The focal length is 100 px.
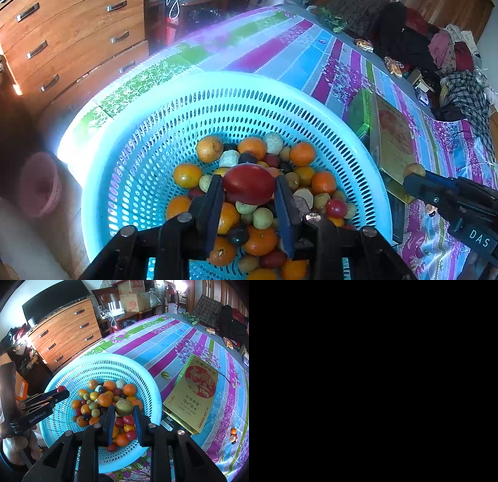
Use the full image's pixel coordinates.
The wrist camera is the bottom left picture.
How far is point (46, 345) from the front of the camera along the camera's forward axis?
68.1 cm

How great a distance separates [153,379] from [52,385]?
31.4 centimetres

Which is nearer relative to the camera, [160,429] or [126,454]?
[160,429]

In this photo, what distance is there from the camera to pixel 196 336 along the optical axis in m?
0.524

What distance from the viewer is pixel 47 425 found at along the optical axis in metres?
0.193

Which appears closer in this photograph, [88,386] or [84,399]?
[84,399]

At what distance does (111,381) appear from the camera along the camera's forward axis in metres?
0.330

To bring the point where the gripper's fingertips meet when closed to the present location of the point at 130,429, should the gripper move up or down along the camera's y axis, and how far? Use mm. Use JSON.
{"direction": "down", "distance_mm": 75}

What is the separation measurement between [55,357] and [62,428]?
932mm

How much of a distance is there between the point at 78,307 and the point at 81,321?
177mm

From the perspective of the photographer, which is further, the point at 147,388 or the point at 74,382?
the point at 74,382

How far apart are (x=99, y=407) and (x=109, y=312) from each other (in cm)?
129.8

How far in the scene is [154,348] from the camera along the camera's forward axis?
1.502 ft

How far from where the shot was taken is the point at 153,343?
48.1 cm

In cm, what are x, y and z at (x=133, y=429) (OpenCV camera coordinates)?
(2.1, 11.2, 21.2)

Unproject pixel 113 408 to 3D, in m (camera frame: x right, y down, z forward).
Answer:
(-0.012, 0.029, 0.108)

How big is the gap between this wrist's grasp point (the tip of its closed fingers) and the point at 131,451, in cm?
9.8

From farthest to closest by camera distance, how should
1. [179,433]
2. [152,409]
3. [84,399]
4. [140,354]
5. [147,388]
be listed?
[140,354] > [84,399] > [147,388] > [152,409] > [179,433]

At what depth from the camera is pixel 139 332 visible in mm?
558

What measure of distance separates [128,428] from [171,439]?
0.564ft

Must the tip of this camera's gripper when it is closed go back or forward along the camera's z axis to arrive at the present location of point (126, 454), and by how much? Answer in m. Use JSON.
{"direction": "forward", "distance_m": 0.021}

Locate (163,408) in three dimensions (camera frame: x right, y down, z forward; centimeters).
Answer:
(9.3, 6.0, 20.9)

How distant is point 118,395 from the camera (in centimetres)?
31.6

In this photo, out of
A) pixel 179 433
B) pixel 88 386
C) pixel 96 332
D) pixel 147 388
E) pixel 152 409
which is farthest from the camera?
pixel 96 332

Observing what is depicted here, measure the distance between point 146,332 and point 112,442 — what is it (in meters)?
0.628

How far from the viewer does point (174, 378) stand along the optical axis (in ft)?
1.159

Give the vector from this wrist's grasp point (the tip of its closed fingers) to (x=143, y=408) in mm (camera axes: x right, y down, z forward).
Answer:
(53, 34, 127)
